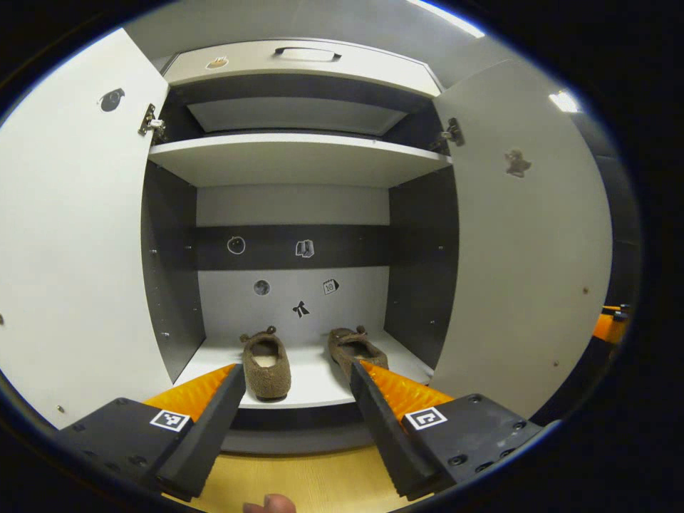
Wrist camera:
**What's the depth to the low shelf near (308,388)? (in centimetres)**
Its depth is about 33.8 cm.

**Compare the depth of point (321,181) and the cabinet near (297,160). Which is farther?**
Point (321,181).

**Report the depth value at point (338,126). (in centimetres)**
That's 51.2 cm.

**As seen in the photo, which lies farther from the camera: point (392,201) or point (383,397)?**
point (392,201)

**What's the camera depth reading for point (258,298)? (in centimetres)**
51.7 cm.

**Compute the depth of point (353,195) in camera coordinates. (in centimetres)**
Looks like 56.4 cm.

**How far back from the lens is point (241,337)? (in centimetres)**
40.9 cm.

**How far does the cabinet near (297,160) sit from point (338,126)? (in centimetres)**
Looks like 26.0 cm.

